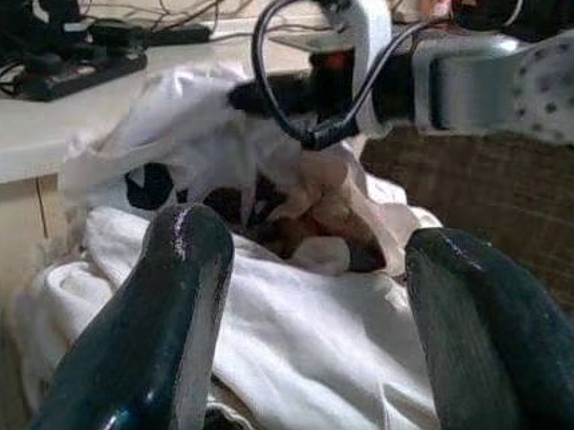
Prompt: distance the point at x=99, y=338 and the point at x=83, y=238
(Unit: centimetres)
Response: about 33.7 cm

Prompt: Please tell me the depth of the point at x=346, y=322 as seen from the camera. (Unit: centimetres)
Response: about 32.5 cm

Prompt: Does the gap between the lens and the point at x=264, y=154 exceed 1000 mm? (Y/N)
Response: N

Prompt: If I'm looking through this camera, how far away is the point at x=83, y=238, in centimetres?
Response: about 37.9 cm

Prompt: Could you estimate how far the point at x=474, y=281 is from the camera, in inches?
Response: about 3.1 in

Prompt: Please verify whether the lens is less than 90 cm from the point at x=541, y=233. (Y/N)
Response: Y

